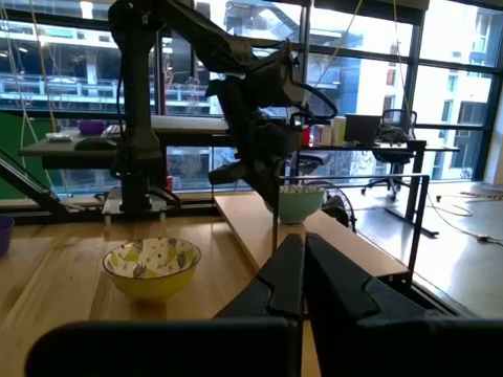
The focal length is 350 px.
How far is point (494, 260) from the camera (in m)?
2.525
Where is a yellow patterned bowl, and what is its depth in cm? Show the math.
Location: (149, 265)
Opposite edges: (107, 270), (194, 270)
Apparent size = 194 - 107 = 87 px
True size: about 11.0 cm
Distance from the camera = focal length * true size / apparent size = 350 * 11.0 / 87 = 44.3 cm
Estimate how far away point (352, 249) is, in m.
0.513
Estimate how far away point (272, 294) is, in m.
0.067
